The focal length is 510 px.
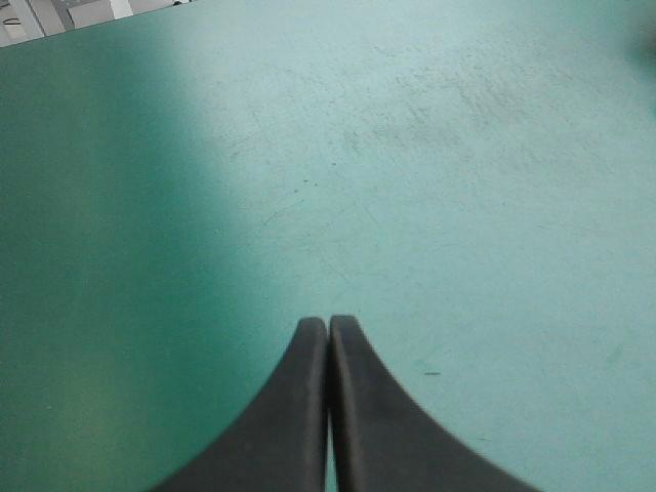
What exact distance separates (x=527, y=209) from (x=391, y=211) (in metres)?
0.093

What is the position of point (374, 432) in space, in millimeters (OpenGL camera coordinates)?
(7, -30, -72)

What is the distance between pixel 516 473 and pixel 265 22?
0.552 meters

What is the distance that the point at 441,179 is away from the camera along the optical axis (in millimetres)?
385

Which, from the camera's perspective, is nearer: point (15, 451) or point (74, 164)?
point (15, 451)

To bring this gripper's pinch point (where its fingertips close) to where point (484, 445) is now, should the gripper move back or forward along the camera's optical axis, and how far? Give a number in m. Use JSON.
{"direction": "forward", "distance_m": 0.130}

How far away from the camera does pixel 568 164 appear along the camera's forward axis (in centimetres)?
37.5

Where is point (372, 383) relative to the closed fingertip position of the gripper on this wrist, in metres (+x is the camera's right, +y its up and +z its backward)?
(0.007, 0.004, 0.035)

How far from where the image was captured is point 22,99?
0.577 metres

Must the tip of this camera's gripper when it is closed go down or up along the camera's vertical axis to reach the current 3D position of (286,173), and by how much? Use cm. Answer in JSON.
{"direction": "up", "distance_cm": 7.0}

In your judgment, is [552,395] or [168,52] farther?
[168,52]

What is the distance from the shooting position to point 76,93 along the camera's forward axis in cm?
56.7

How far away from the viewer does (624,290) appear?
29.7 cm

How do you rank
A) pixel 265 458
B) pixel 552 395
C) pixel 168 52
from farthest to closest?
pixel 168 52 → pixel 552 395 → pixel 265 458

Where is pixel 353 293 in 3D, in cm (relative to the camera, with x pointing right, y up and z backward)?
(1.9, -4.7, -32.4)

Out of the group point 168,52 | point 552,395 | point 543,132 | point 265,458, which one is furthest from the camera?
point 168,52

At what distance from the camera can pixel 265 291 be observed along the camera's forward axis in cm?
33.7

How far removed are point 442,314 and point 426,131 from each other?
181mm

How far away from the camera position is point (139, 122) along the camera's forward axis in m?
0.506

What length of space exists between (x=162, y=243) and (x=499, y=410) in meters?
0.257

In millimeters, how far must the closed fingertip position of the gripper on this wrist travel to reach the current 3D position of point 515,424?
179

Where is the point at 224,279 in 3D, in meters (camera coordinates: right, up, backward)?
(-0.068, -0.040, -0.349)

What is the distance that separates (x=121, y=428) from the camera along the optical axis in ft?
0.942

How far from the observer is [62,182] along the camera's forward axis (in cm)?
45.7

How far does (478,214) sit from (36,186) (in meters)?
0.381

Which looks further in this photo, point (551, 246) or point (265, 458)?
point (551, 246)

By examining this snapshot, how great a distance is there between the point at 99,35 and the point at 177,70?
0.180 metres
